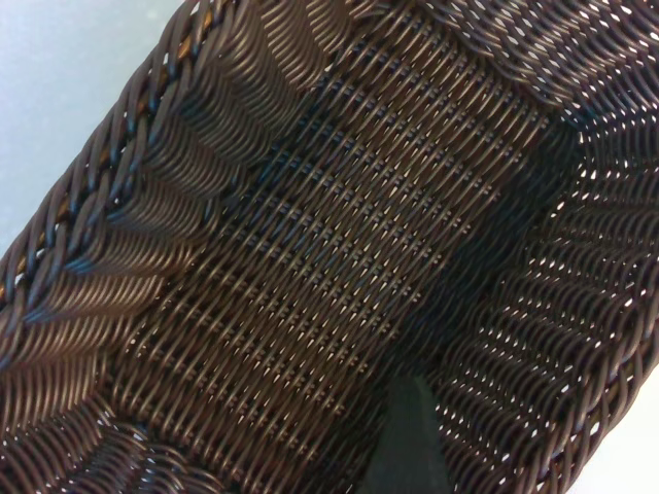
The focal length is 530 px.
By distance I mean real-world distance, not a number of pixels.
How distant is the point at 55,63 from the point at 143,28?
0.036 metres

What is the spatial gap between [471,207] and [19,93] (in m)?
0.182

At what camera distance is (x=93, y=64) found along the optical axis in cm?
21.0

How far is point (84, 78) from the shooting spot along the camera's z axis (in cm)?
21.0

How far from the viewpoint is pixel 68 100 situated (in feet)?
0.688

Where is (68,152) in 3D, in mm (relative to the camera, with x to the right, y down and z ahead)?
(-105, -32, 211)

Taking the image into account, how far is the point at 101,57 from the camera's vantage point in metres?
0.210

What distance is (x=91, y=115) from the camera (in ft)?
0.694

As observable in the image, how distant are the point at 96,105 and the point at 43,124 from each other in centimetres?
2.1

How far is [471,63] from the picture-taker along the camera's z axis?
0.211 m

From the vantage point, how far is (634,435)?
0.841ft

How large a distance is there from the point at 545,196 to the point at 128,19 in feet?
0.590

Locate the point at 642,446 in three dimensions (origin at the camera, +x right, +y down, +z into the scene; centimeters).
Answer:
(14.7, 10.2, 25.7)

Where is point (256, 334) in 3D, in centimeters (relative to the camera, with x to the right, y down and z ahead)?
(-3.1, 4.0, 20.9)

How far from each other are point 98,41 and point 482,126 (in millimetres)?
155

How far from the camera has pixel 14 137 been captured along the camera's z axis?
0.681 feet

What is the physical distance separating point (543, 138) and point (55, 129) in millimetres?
193

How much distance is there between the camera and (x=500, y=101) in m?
0.214
